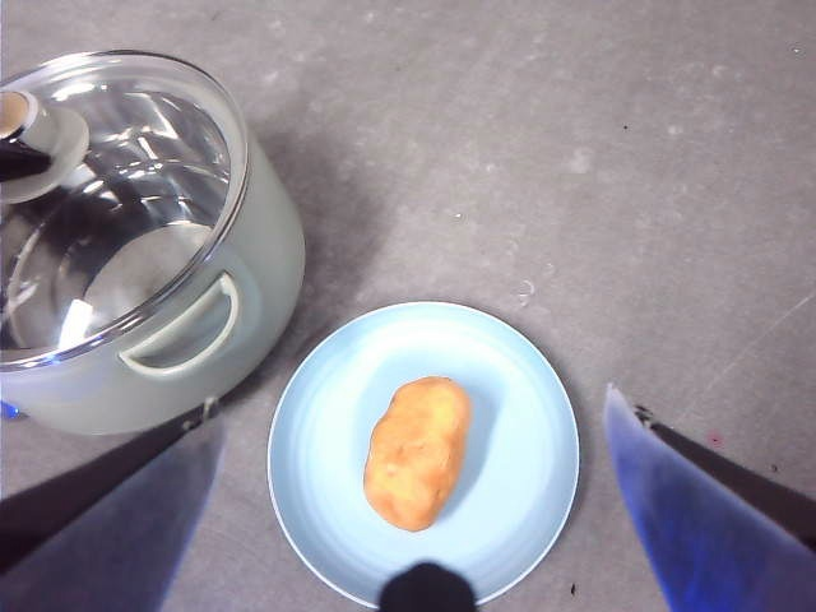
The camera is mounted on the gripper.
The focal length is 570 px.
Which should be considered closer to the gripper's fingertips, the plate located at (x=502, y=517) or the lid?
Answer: The plate
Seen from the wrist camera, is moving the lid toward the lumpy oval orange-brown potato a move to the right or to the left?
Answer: Right
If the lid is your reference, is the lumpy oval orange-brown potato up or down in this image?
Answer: Down
